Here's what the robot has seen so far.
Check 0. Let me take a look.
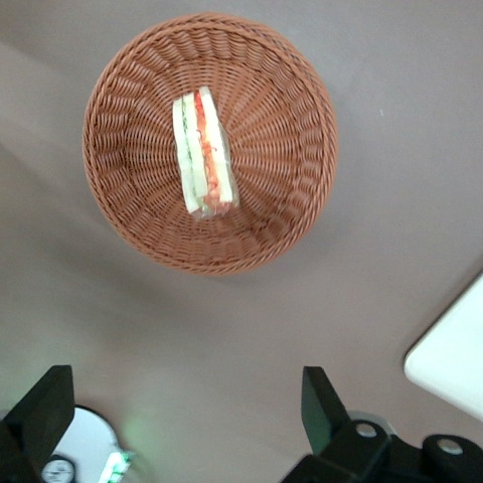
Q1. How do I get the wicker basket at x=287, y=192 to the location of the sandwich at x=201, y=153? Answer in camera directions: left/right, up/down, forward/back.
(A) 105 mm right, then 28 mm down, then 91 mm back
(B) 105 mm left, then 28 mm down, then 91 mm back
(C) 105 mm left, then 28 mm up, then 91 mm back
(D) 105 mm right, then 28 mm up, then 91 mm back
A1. C

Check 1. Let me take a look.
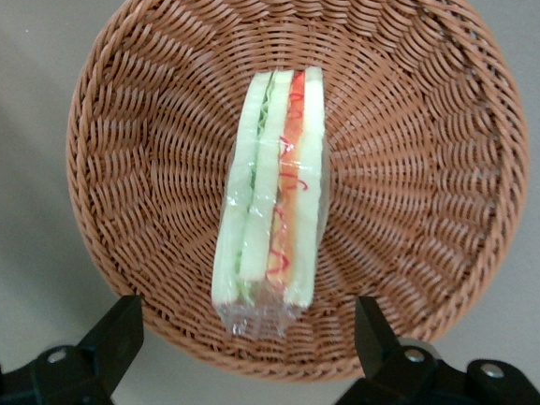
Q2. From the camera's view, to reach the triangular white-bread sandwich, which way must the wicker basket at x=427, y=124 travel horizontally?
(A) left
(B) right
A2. A

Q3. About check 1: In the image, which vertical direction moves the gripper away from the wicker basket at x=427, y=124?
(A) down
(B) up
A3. A

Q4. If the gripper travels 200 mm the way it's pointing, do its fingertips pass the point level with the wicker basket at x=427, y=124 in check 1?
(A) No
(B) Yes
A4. B

